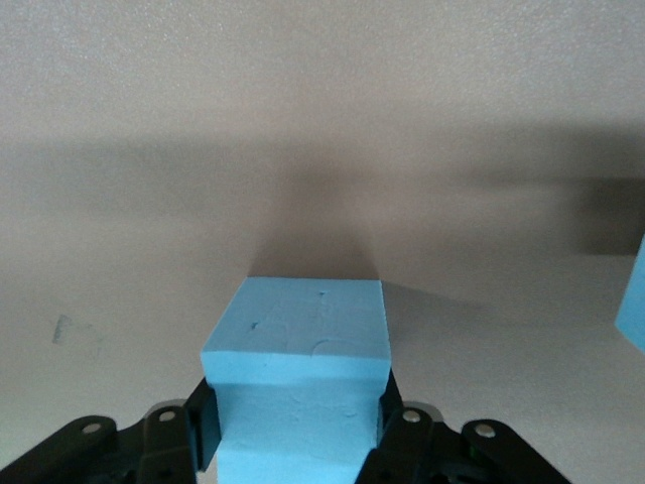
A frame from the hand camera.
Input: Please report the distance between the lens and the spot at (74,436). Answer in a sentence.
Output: I'd estimate 0.103 meters.
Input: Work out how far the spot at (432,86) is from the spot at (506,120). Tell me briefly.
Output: Looks like 0.031 meters.
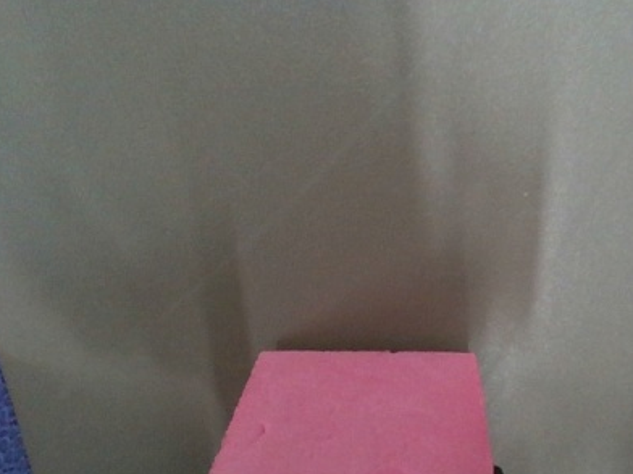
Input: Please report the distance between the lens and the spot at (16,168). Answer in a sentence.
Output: I'd estimate 0.172 meters.
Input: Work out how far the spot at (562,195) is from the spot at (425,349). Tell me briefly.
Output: Looks like 0.056 meters.
